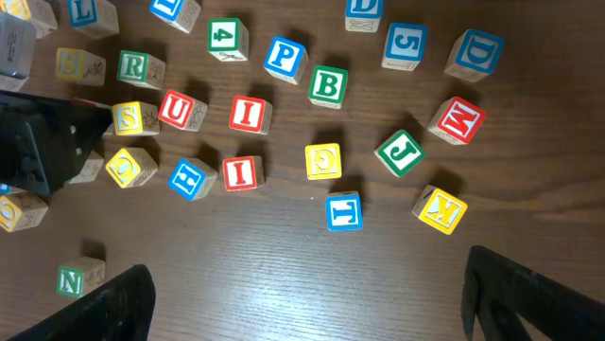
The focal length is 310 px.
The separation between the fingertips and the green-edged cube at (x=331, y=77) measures 21 cm.
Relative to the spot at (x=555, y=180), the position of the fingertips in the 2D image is lower.
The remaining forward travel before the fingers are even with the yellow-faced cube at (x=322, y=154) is 18 cm.
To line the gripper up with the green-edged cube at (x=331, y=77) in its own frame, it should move 3 cm right and 3 cm up.
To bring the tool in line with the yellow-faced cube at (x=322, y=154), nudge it right.
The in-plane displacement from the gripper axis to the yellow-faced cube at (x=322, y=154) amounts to 2 cm right and 3 cm down.
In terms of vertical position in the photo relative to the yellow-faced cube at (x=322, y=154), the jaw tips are further down.
